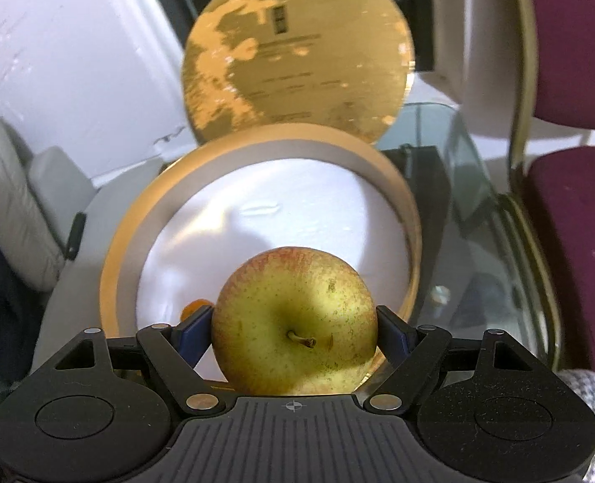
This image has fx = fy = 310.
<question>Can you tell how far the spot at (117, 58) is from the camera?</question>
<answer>Approximately 403 millimeters.</answer>
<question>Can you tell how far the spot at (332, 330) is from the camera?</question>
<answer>Approximately 107 millimeters.</answer>
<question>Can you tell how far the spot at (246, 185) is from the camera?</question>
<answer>Approximately 442 millimeters.</answer>
